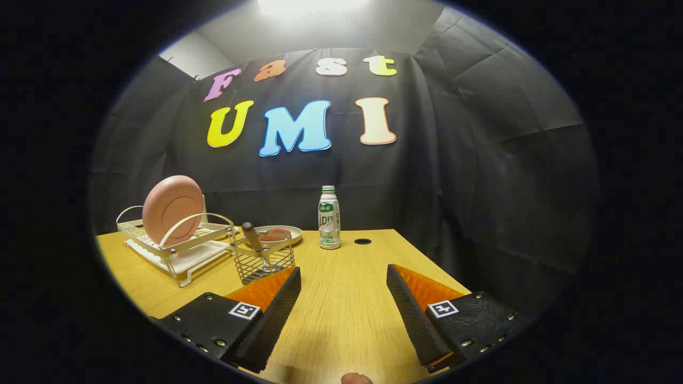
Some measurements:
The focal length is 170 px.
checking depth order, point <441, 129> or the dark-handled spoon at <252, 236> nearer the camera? dark-handled spoon at <252, 236>
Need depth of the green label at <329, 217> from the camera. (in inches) 18
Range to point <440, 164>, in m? 0.71
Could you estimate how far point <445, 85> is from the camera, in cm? 57
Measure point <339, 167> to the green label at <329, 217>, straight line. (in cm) 33
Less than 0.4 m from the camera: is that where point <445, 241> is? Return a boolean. false
